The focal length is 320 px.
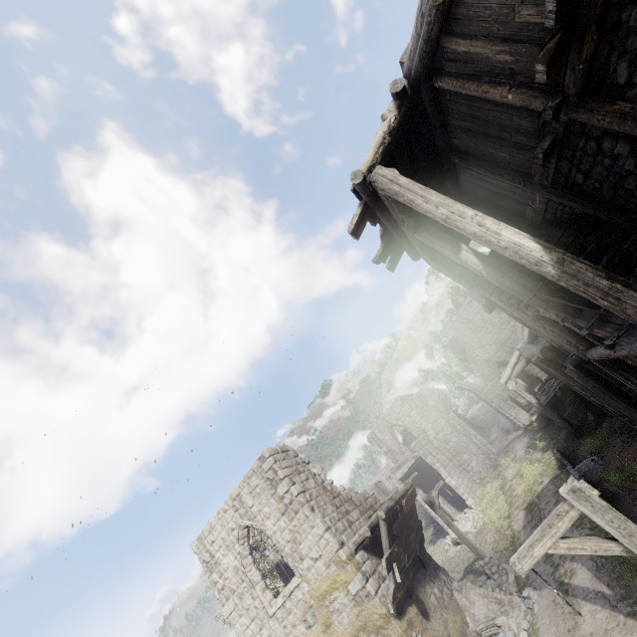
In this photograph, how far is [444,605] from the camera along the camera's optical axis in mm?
12844

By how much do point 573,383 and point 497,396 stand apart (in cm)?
2083

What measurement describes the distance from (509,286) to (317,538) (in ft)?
37.6

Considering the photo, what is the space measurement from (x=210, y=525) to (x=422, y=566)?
32.0ft

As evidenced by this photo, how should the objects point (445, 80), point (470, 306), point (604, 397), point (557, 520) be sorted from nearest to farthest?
point (557, 520) < point (445, 80) < point (604, 397) < point (470, 306)

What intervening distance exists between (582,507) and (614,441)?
1614cm

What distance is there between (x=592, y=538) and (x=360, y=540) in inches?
417

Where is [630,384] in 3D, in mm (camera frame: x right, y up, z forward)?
(7241, -1536, 7391)

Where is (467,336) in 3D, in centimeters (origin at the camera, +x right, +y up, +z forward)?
(1556, -193, 3331)

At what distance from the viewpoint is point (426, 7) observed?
4.62 m

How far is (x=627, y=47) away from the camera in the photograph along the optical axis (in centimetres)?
365

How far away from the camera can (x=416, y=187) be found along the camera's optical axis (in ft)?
19.4

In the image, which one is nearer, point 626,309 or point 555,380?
point 626,309

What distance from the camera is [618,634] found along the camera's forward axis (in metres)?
8.46

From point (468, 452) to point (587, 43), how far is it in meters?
34.1

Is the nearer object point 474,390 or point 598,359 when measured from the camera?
point 598,359

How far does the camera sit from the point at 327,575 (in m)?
11.8

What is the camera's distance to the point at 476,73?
5355mm

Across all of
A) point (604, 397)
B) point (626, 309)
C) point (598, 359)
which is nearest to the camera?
point (626, 309)

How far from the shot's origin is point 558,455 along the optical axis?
57.8 ft

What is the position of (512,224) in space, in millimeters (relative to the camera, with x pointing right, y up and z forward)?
(5508, 2676, 9062)

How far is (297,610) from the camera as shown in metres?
12.0

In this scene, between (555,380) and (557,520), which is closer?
(557,520)
